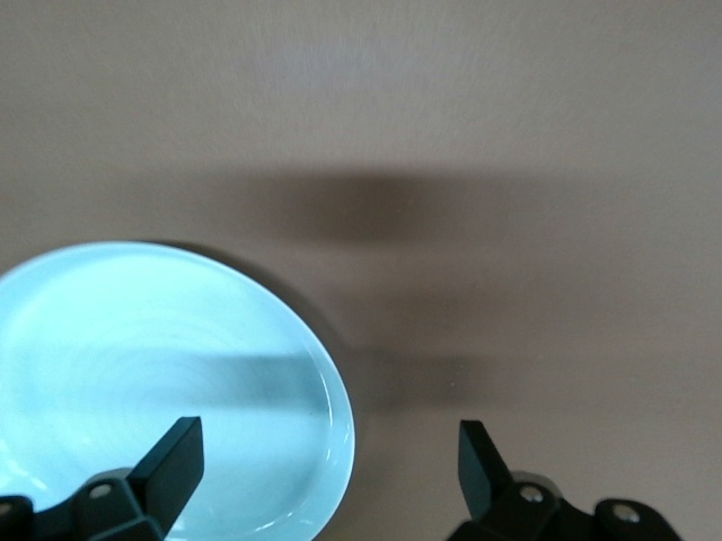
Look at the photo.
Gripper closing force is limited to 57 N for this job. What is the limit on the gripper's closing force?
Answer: The closing force is limited to 57 N.
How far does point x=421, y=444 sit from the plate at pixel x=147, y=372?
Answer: 14.0 cm.
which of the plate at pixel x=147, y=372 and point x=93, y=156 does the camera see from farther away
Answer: The plate at pixel x=147, y=372.
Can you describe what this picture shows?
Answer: A shiny light blue dish lies at the lower left on a plain brownish-grey surface with soft shadows, and two black gripper fingers reach in from the bottom edge.
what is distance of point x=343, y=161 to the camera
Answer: 18.0 cm.
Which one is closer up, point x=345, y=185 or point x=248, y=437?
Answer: Point x=345, y=185.
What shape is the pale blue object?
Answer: It is round, with part of it cut off by the edge of the photo.
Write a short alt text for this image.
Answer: A robot gripper's two black fingers with a light blue dish near the left one, on a plain brownish-grey surface.
